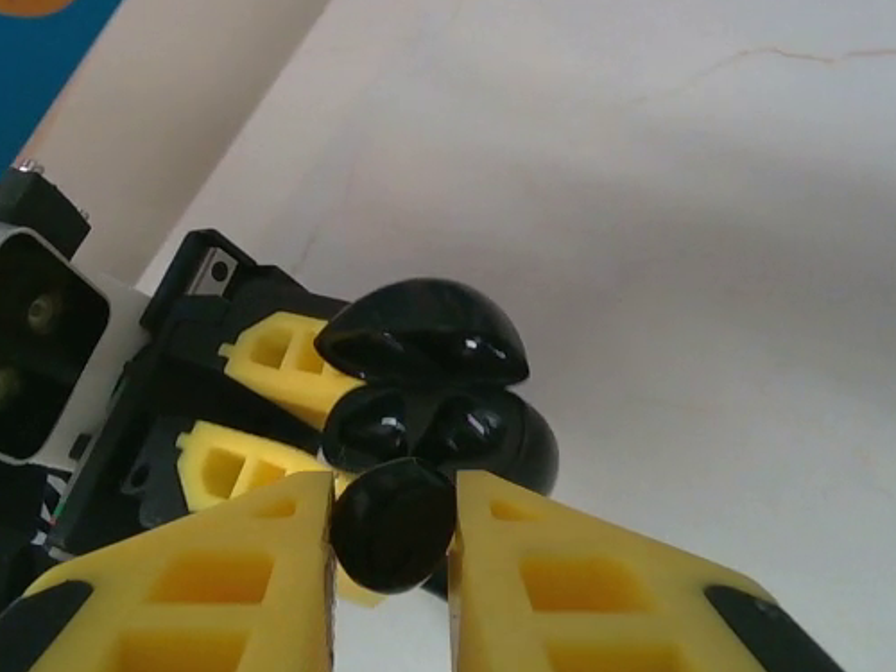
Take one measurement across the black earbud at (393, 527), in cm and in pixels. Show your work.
True size: about 1.6 cm
Edge pixels: (393, 461), (393, 594)
Size in pixels = 594 - 461 = 133 px
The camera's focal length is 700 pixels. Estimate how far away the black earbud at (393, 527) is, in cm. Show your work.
Distance = focal length * true size / size in pixels = 700 * 1.6 / 133 = 8.4 cm
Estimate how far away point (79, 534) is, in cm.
16.7
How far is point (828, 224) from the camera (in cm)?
26.1
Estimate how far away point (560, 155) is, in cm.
36.7
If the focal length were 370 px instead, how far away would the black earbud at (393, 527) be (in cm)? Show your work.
Distance = focal length * true size / size in pixels = 370 * 1.6 / 133 = 4.5 cm
